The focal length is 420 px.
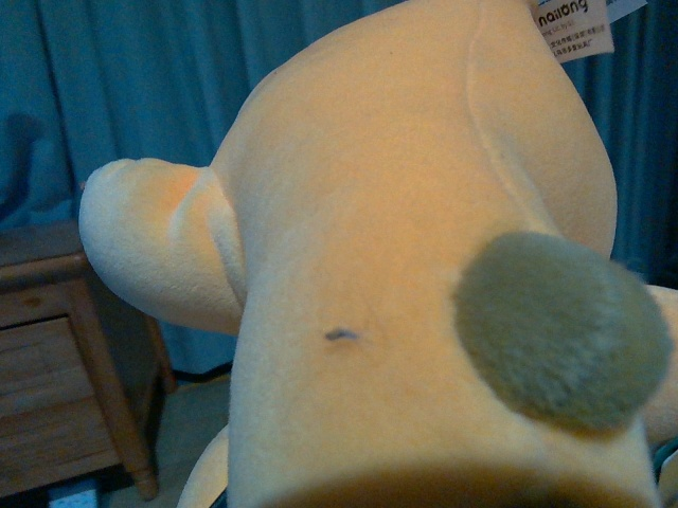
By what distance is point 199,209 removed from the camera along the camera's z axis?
0.344 feet

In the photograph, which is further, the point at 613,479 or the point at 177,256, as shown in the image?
the point at 177,256

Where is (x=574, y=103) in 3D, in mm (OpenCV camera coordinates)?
(61, -40, 108)

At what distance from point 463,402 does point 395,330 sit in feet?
0.047

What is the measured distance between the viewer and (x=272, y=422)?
0.069m

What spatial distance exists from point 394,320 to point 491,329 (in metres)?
0.015

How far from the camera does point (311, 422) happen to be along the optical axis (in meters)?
0.065

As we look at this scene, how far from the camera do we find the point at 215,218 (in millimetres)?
102

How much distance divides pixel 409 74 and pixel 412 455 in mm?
73

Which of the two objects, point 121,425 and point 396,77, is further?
point 121,425

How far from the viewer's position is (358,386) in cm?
6.5

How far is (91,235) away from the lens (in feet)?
0.354

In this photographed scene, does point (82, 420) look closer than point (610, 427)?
No

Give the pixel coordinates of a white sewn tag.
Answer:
(572, 26)

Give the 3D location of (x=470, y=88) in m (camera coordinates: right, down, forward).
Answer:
(0.028, -0.036, 0.089)

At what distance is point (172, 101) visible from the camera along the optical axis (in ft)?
3.069

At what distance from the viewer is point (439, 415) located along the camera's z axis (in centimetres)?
6.0

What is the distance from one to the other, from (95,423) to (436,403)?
0.820 m
